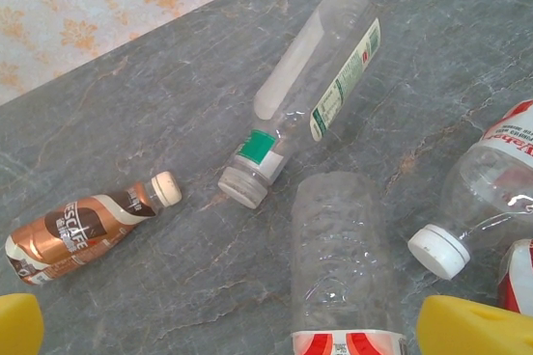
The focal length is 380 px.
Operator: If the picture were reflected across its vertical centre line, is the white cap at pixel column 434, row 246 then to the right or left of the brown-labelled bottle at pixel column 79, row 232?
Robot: left
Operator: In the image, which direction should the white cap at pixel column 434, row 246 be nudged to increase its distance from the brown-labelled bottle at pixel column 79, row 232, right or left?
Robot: right
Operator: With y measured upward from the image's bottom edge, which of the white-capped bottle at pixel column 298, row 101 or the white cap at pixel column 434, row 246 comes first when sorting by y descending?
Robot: the white-capped bottle
